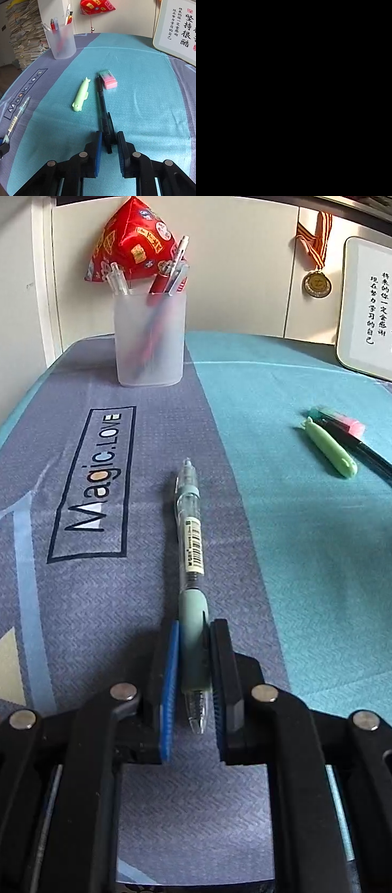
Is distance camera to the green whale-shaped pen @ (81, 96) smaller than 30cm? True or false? True
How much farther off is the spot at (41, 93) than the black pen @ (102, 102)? 4cm
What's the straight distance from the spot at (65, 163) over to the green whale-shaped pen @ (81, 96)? 10cm
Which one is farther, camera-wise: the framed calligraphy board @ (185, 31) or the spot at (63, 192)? The framed calligraphy board @ (185, 31)
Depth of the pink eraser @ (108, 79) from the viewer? 18cm
